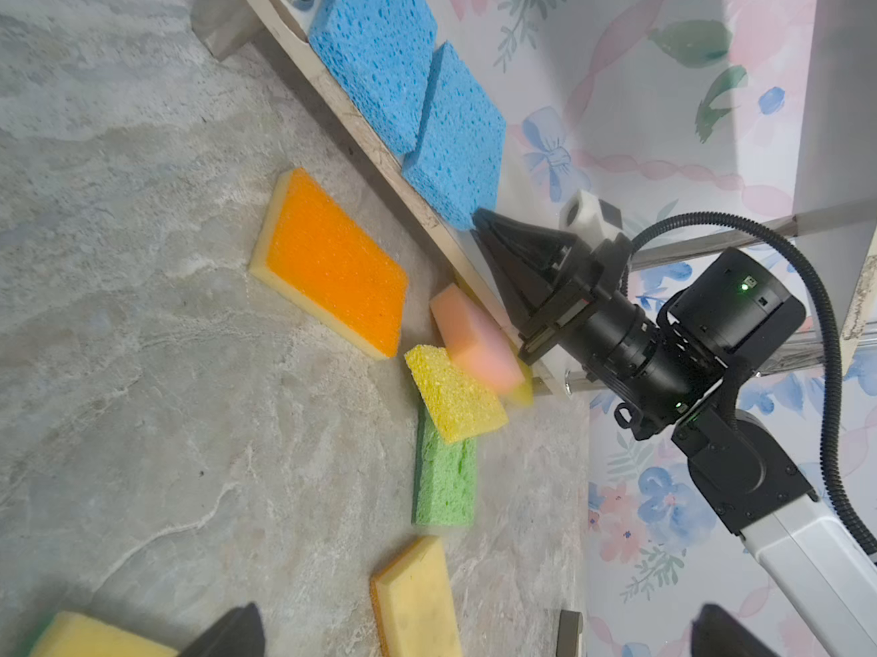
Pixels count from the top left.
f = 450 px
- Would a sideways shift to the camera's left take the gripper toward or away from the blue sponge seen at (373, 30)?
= toward
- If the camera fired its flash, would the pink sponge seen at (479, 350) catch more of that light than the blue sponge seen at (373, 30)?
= no
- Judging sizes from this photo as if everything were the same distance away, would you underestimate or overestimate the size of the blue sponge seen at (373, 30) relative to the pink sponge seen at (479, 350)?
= overestimate
